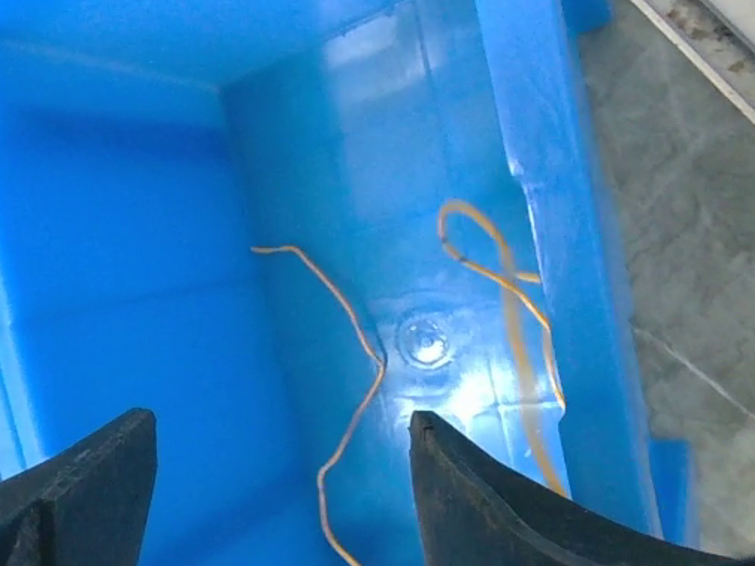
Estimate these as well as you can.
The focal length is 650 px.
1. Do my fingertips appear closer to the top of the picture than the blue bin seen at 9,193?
no
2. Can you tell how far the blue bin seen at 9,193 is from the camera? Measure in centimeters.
17.4 cm
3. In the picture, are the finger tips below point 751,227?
yes
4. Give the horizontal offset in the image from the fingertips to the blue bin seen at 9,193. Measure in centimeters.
7.4 cm left
